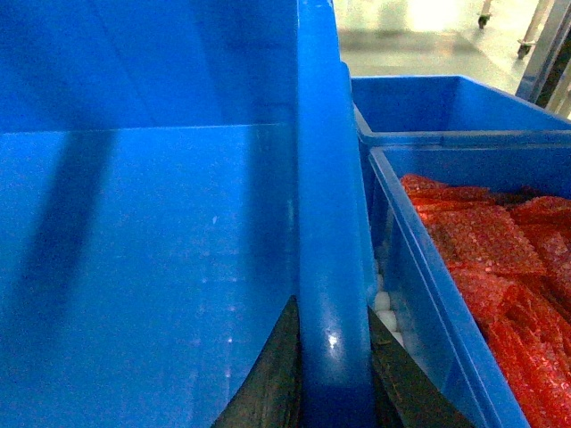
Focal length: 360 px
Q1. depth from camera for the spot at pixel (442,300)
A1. About 26.5 centimetres.

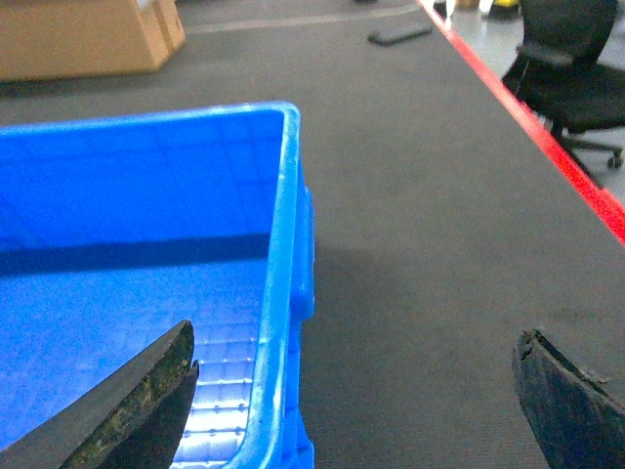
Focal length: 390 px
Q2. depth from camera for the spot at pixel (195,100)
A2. About 85.4 centimetres.

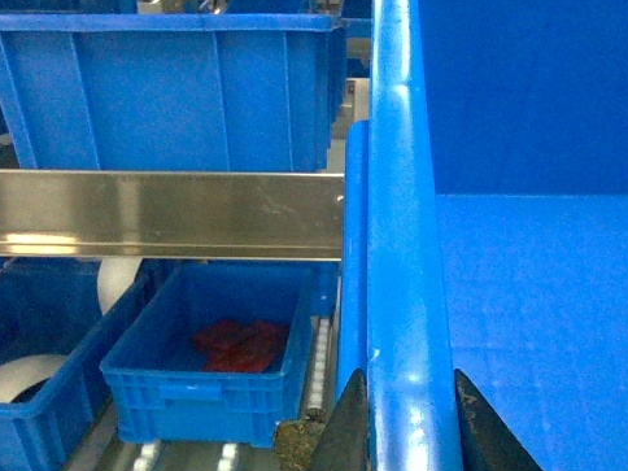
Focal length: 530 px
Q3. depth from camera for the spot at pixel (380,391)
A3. About 8.7 centimetres.

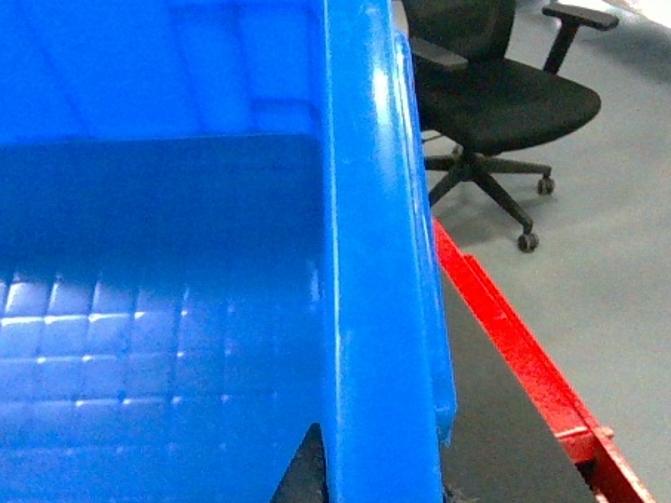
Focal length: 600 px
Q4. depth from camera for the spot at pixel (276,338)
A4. About 26.6 centimetres.

